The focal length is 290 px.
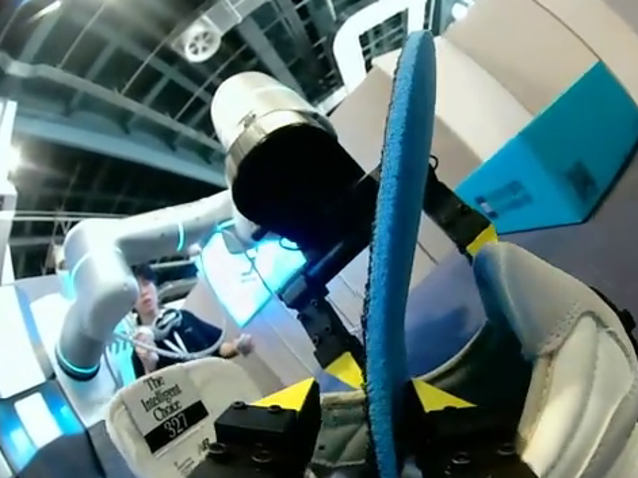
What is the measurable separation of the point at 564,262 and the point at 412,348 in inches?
10.58

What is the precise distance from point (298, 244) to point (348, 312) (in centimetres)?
189.8

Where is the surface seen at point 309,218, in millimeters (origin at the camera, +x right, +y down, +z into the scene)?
(-6, -13, 182)

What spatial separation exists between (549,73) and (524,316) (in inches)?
86.14

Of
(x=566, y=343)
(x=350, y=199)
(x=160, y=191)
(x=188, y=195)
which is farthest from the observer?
(x=188, y=195)

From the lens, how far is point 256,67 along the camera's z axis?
181.99 inches

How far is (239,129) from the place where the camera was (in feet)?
0.761

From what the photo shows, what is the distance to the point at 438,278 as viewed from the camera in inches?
26.32

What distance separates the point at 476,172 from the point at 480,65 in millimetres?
1914

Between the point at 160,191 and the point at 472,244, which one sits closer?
the point at 472,244

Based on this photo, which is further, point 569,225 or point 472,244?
point 569,225

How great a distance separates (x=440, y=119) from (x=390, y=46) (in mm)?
5307

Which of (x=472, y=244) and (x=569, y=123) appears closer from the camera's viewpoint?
(x=472, y=244)

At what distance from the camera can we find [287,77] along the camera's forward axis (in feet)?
16.807

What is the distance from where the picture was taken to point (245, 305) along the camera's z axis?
76.77 inches

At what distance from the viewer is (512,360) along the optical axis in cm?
9.6

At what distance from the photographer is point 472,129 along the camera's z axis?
1.463m

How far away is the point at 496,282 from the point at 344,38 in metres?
5.670

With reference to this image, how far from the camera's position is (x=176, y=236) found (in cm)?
56.0

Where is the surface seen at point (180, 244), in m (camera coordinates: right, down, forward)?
(-0.303, 0.003, 0.574)

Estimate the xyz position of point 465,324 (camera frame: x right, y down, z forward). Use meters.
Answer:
(0.189, 0.109, 0.324)

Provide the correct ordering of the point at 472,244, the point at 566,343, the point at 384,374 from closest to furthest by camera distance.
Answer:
the point at 566,343
the point at 384,374
the point at 472,244

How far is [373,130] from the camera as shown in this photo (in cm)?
179.1
